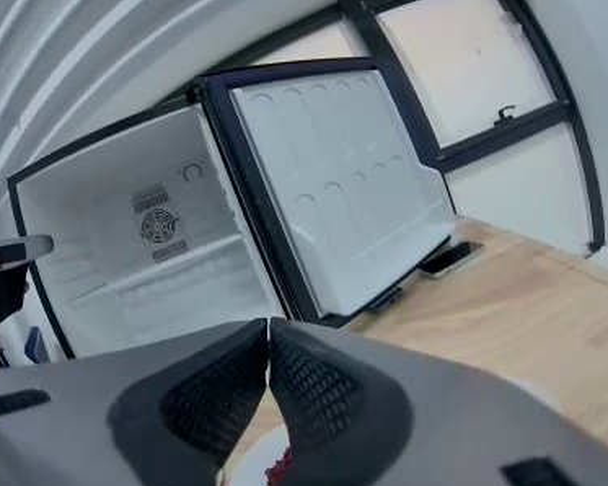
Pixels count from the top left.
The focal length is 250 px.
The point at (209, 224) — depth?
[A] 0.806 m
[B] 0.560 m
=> B
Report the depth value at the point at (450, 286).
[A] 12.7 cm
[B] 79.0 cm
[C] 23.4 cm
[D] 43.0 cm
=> D
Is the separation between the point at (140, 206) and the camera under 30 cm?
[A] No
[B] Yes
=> A
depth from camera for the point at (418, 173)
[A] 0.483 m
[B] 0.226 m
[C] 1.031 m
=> A
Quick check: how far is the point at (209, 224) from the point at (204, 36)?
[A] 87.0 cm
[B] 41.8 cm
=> A
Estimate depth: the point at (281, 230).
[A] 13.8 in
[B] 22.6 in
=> A
